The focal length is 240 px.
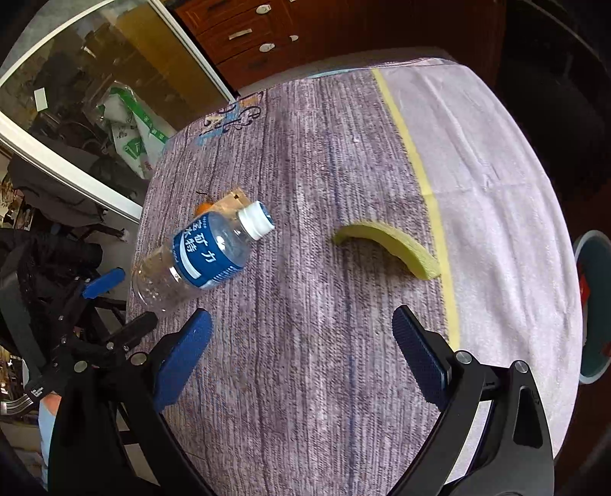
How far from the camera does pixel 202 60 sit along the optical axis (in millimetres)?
872

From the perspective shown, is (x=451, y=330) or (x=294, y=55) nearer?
(x=451, y=330)

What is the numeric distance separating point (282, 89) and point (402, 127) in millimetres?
196

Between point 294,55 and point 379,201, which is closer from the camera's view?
point 379,201

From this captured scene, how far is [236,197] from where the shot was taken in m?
0.235

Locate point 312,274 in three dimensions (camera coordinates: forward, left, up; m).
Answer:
(0.210, -0.008, -0.024)

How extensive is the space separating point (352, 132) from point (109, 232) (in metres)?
1.566

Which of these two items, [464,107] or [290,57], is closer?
[464,107]

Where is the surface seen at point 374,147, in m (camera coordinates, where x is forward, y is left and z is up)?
(0.232, -0.078, 0.107)

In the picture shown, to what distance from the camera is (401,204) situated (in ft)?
0.665

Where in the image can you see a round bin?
(594,309)

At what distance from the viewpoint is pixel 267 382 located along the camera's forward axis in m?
0.191

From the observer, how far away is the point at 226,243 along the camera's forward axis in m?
0.195

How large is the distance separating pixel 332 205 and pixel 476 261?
145mm

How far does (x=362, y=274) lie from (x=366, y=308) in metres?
0.030

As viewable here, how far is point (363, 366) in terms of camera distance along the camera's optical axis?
171 mm

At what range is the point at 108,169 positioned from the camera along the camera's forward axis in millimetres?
1138

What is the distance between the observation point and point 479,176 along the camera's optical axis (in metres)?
0.184
